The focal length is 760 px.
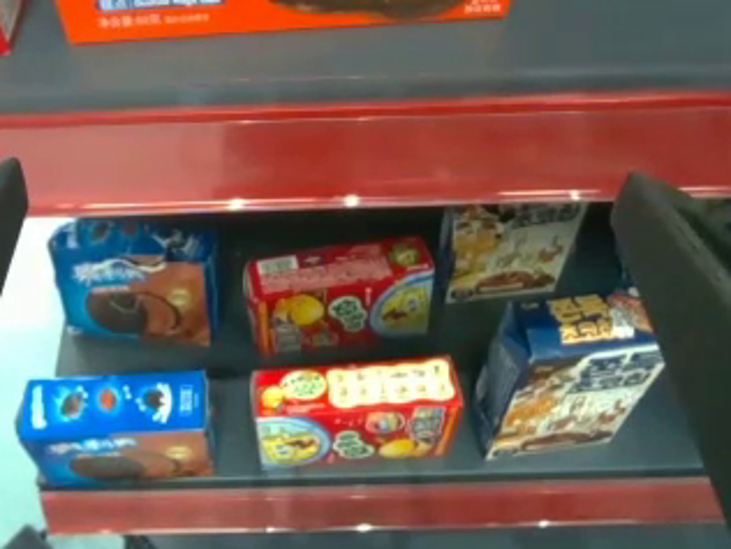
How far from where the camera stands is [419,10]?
267 millimetres

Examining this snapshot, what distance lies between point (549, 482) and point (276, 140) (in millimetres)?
383

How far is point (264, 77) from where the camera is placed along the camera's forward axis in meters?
0.25

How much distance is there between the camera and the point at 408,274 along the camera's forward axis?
55.5cm

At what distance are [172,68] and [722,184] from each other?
0.656ft

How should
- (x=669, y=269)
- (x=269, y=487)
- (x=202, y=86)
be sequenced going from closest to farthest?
1. (x=669, y=269)
2. (x=202, y=86)
3. (x=269, y=487)

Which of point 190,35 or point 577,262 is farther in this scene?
point 577,262

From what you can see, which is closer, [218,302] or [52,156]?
[52,156]

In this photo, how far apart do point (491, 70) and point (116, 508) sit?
0.42 m

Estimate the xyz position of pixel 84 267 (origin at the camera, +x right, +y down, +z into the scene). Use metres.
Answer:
(-0.210, -0.005, 0.543)

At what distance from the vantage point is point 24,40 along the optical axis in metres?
0.26

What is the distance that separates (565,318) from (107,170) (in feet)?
1.01

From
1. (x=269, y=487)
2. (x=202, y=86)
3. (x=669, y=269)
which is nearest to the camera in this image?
(x=669, y=269)

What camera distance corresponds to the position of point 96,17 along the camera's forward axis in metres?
0.25

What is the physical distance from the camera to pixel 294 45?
26.3 centimetres

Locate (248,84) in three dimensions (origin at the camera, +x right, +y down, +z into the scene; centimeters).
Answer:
(-4.0, -6.4, 25.1)

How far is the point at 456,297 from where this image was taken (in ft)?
2.02

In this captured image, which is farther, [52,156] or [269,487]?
[269,487]

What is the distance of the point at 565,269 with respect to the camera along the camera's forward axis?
64.0cm

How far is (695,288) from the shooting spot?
111 millimetres

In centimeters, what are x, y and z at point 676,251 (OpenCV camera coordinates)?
(4.4, -0.3, 11.4)

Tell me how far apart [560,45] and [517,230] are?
307 millimetres

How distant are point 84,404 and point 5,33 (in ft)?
0.97
